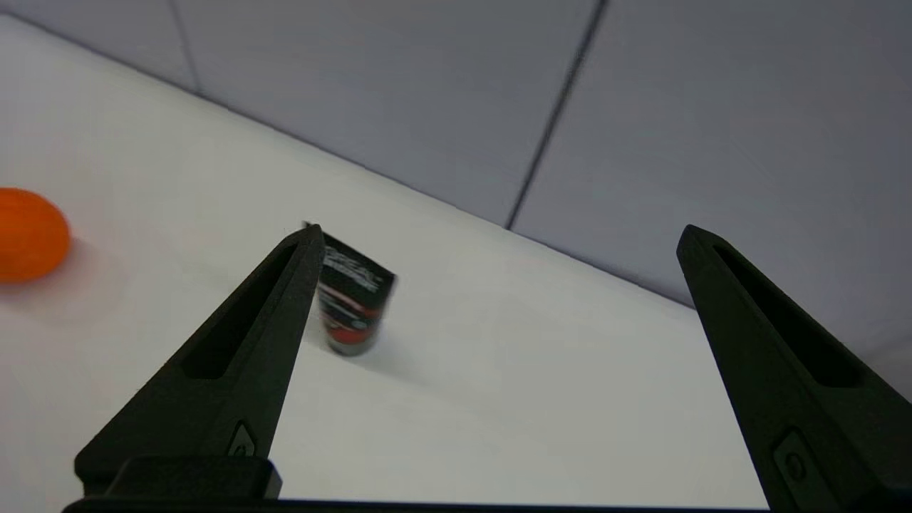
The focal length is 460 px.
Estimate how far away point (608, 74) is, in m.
0.34
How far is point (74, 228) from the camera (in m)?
0.42
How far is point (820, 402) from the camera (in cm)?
7.4
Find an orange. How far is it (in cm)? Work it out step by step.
Position in the image: (33, 223)
Edge pixels: (35, 193), (35, 278)
Span in the image = 278 − 193 = 85 px
Physical span ≈ 6.7 cm
Depth = focal length × physical span / span in the image = 460 × 6.7 / 85 = 36.3 cm
